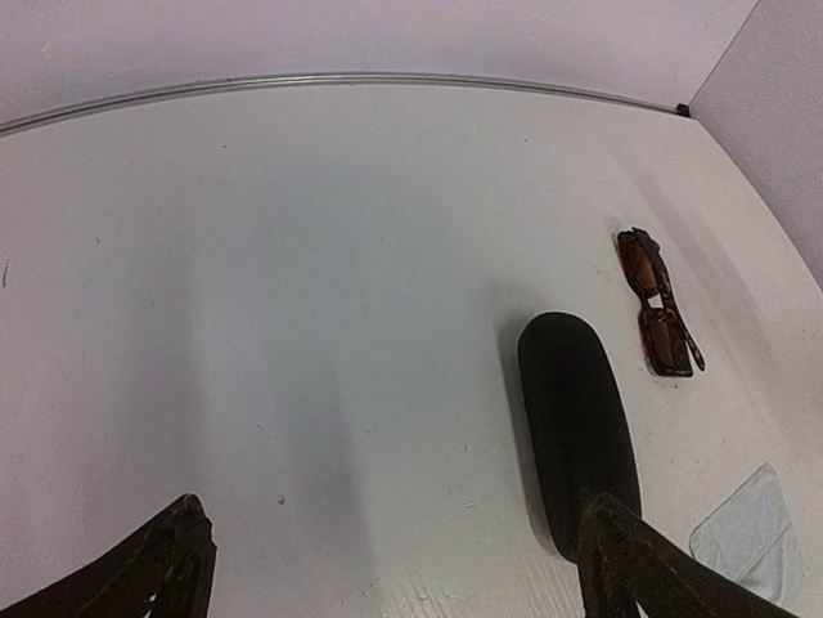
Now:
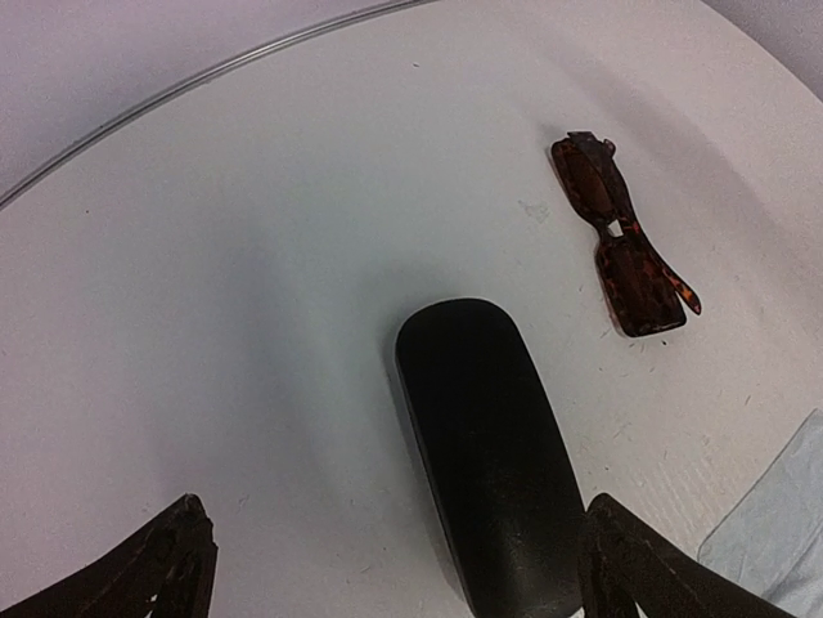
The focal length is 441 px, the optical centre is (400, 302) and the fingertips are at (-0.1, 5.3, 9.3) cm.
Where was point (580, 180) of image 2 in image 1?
[635, 262]
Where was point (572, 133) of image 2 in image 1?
[635, 228]
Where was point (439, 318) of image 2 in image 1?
[557, 322]
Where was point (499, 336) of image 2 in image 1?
[593, 346]
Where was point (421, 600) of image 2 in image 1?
[511, 536]
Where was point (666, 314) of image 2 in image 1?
[684, 365]
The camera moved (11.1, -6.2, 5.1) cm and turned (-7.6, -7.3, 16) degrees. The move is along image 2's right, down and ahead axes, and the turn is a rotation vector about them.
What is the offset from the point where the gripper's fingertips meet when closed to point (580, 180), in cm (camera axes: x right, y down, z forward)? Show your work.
In image 1: (635, 262)
Lens distortion: too large to triangulate
Depth ~ 25.9 cm
Right of the camera ~ 11.5 cm
Down from the camera ~ -7.8 cm
From the fingertips = (right, down, depth) - fingertips = (11.5, -7.8, 25.9) - (-0.1, 5.3, 9.3) = (11.6, -13.1, 16.6) cm
Between the fingers? no
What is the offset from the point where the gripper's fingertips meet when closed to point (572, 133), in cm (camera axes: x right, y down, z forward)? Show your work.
In image 1: (635, 228)
Lens distortion: too large to triangulate
Depth ~ 26.5 cm
Right of the camera ~ 11.5 cm
Down from the camera ~ -11.3 cm
From the fingertips = (right, down, depth) - fingertips = (11.5, -11.3, 26.5) - (-0.1, 5.3, 9.3) = (11.6, -16.6, 17.2) cm
Between the fingers? no
